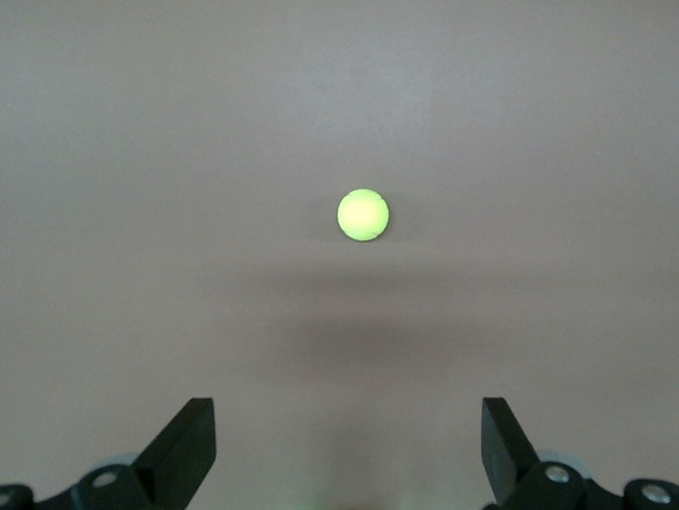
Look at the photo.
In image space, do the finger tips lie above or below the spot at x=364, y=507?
In the photo, the finger tips are above the spot at x=364, y=507.
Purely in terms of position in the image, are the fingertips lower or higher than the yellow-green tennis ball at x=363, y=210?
In the image, the fingertips appear lower than the yellow-green tennis ball at x=363, y=210.
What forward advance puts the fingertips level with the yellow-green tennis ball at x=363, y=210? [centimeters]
41.0 cm more.
